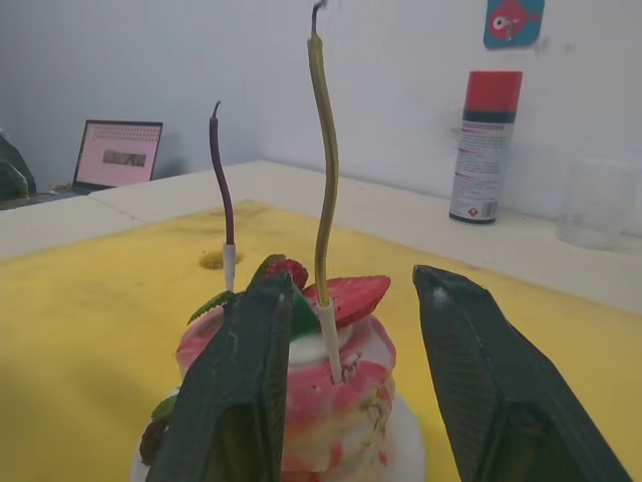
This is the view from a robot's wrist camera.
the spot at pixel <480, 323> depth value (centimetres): 7.0
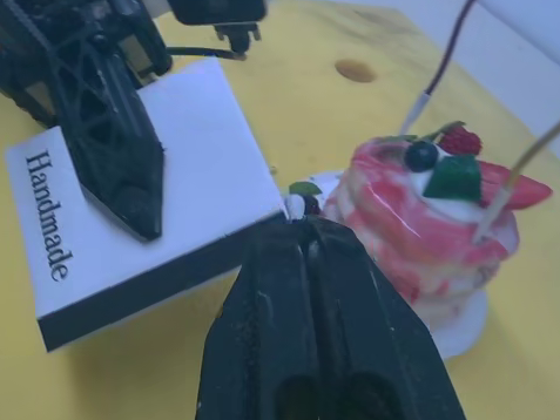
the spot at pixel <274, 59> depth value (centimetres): 38.1
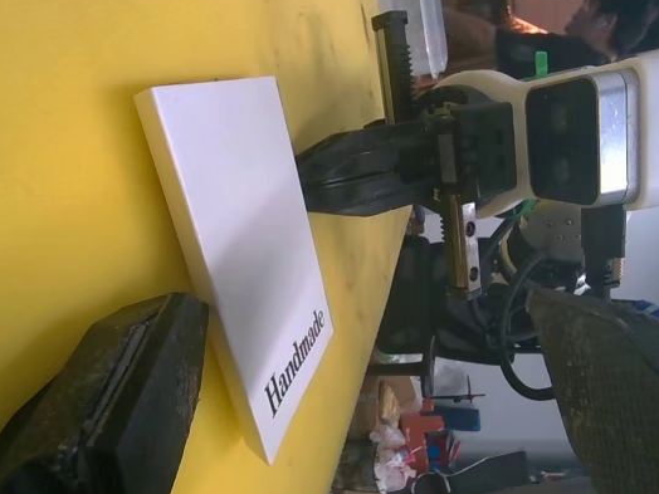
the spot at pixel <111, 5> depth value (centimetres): 9.4
